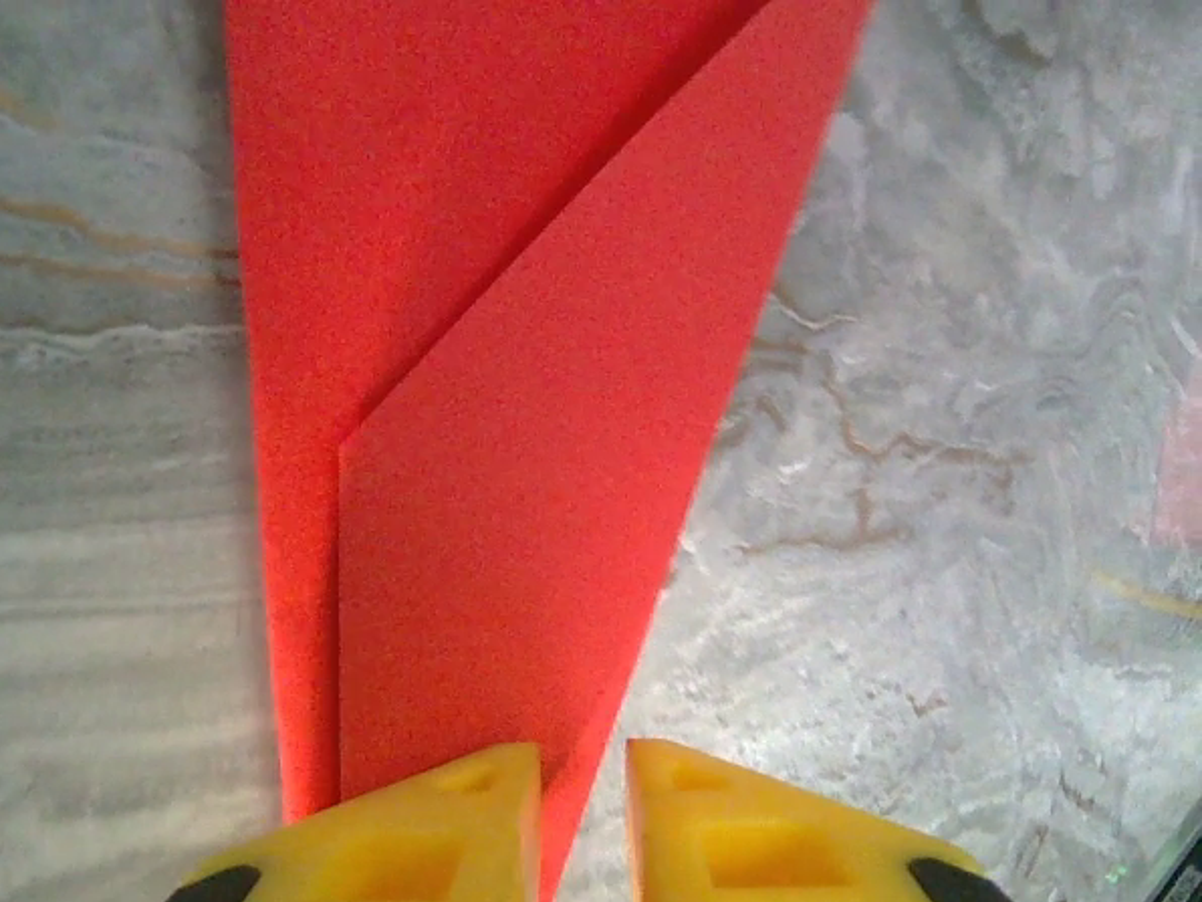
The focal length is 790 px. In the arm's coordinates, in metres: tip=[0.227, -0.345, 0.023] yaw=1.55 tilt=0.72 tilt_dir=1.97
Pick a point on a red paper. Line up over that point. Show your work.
Red paper: at (416, 140)
Going straight down, the gripper lands at: (548, 763)
Gap right in the image ≈ -0.015 m
Gap up in the image ≈ 0.070 m
Image right, in the arm's axes = (cos(yaw), sin(yaw)) = (cos(1.55), sin(1.55)) = (0.021, 1.000)
Image up, in the arm's axes = (-sin(yaw), cos(yaw)) = (-1.000, 0.021)
Move = gap right × image right + gap up × image up = -0.015 × (0.021, 1.000) + 0.070 × (-1.000, 0.021) = (-0.070, -0.014) m
Goal = tip + move = (0.227, -0.345) + (-0.070, -0.014) = (0.157, -0.359) m
Length of the move = √((-0.070)² + (-0.014)²) = 0.071 m
Lined up to begin with (within 0.02 m)? 0.071 ≥ 0.02, so no
